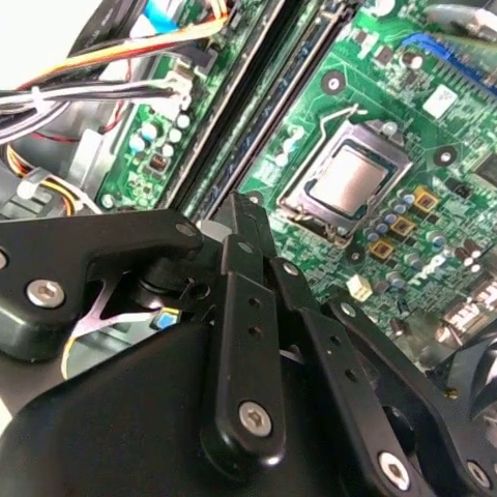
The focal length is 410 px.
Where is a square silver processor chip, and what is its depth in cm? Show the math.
Position in the image: (349, 173)
Edges: (304, 225), (381, 135)
Size in the image = √((381 - 304)² + (225 - 135)²) = 118 px
Actual size ≈ 6.4 cm
Depth = focal length · actual size / size in the image = 410 · 6.4 / 118 = 22.2 cm
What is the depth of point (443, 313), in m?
0.274
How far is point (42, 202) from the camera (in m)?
0.223
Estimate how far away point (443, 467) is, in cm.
8.4
